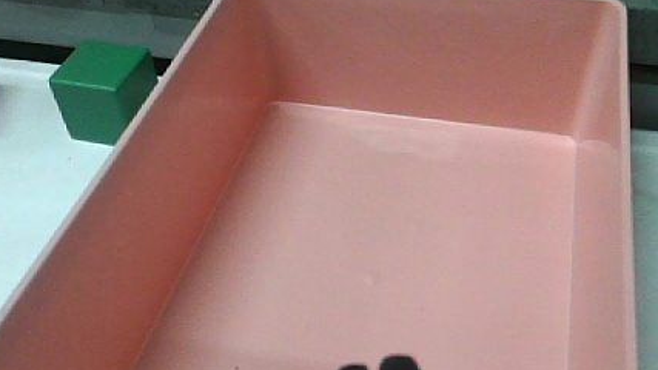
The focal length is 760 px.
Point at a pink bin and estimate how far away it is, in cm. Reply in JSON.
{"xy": [370, 168], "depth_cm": 49.4}
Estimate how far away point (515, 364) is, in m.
0.391
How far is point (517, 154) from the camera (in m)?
0.504
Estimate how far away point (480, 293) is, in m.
0.423
